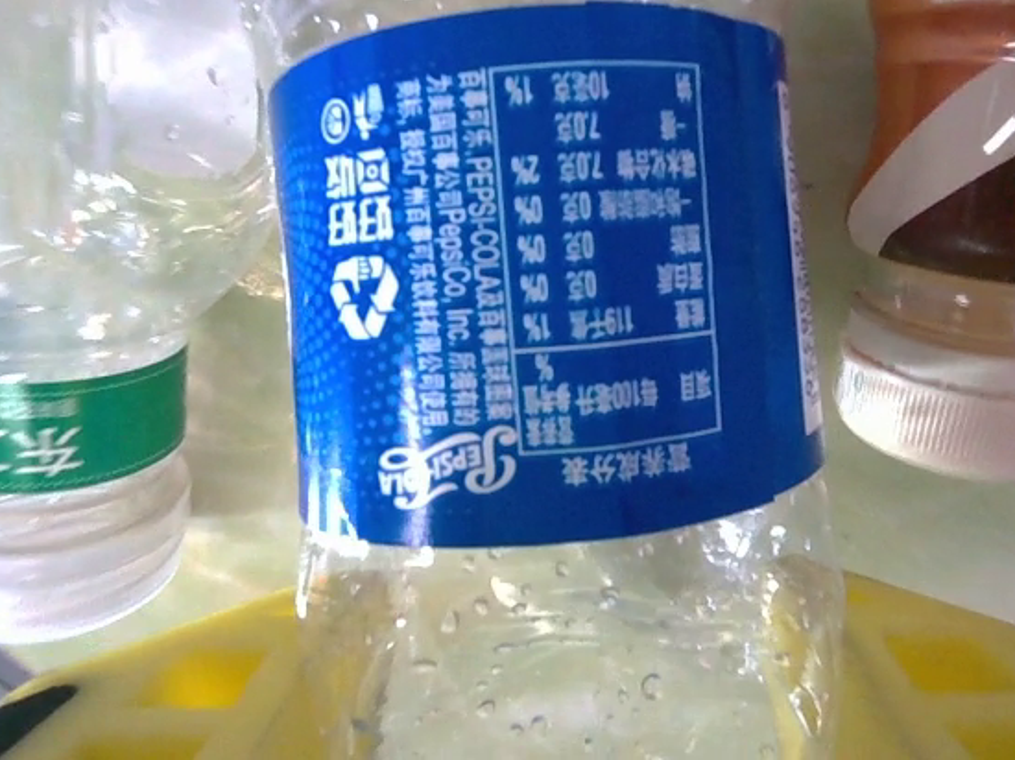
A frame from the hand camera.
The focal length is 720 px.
Prompt: Does the blue-labelled bottle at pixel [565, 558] appear to the left or to the right of the white cap at pixel [951, 410] in the frame?
Response: Left.

Prompt: With the gripper camera view in mind, would the blue wrap label be narrower than 0.04m?
Response: Nope.

Prompt: To place the blue wrap label at the white cap at pixel [951, 410], which direction across the image would it travel, left or right?
Response: Right.

Prompt: With the camera as the reference point, is the blue-labelled bottle farther or closer than the white cap at pixel [951, 410]?
Response: Closer.

Prompt: Moving the blue-labelled bottle toward the blue wrap label: up or down, as seen in the picture?
Response: Up.

